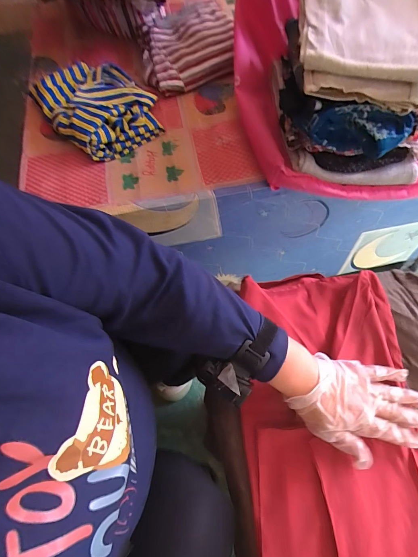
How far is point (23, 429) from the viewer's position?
185 mm

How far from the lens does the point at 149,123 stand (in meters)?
0.618

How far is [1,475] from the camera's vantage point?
0.176 metres

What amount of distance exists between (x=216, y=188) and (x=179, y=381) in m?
0.473

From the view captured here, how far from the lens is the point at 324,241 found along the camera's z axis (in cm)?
69.9

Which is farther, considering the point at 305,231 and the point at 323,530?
the point at 305,231

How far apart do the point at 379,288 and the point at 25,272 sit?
48.4cm

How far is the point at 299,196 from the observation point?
0.565 m

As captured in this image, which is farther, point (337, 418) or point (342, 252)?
point (342, 252)

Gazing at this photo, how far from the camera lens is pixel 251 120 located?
0.589 metres

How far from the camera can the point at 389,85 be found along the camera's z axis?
41.7 cm

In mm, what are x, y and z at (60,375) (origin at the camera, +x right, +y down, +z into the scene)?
(-101, 71, 207)

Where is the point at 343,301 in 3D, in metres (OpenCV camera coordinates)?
(0.226, 0.042, 0.457)

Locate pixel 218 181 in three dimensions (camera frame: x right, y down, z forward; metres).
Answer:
(0.024, -0.168, 0.562)

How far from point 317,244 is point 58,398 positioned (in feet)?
2.123

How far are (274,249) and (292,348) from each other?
38.5 centimetres

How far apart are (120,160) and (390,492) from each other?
69.4cm

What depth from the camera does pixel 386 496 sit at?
1.048ft

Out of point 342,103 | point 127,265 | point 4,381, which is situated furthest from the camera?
point 342,103

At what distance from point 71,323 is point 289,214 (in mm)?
483

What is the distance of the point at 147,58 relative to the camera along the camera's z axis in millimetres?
709

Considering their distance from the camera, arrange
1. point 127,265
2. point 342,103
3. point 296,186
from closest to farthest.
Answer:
1. point 127,265
2. point 342,103
3. point 296,186

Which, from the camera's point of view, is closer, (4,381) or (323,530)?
(4,381)
